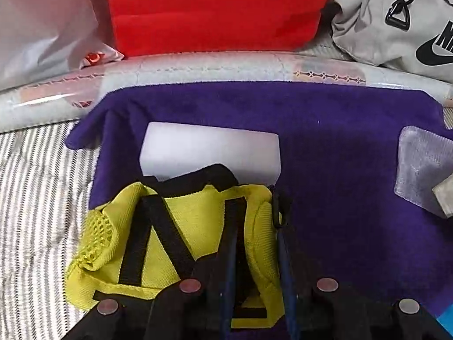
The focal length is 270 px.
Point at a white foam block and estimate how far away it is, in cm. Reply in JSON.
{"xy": [213, 152], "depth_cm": 14.9}
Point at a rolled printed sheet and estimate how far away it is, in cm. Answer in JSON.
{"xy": [217, 71], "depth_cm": 20.8}
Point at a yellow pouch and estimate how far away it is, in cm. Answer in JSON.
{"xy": [182, 238], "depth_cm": 11.6}
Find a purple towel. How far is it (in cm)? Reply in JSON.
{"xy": [349, 141], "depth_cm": 24.4}
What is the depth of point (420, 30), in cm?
25.7
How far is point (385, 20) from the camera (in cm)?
25.6
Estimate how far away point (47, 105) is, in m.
0.169
